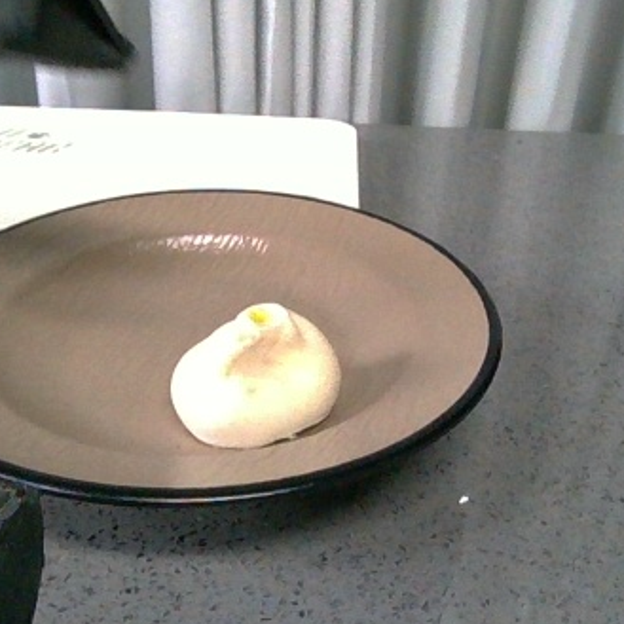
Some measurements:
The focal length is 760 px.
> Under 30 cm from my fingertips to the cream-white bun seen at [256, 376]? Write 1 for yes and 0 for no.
1
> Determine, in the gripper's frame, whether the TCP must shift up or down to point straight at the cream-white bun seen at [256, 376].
down
